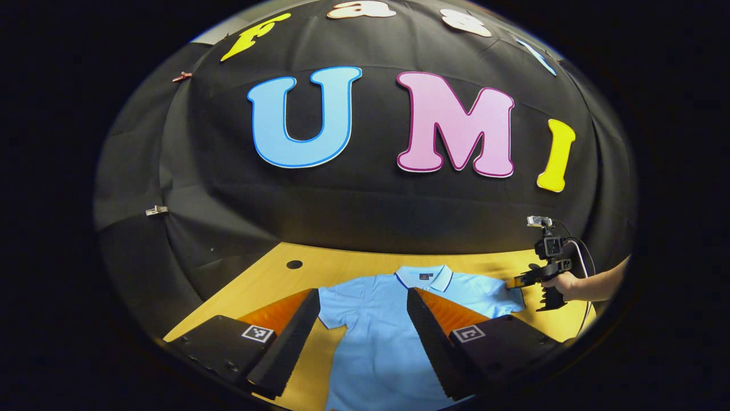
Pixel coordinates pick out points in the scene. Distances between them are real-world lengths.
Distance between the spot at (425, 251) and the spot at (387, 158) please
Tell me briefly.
I'd say 362 mm.
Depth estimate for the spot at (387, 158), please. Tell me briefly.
420 mm or so.
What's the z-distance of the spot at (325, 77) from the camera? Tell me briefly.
I'd estimate 341 mm.
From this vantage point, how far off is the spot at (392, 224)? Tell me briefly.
The camera is 523 mm from the spot at (392, 224).
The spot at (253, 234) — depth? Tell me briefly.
It's about 588 mm away.
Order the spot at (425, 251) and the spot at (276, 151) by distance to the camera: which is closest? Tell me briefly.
Pretty sure it's the spot at (276, 151).
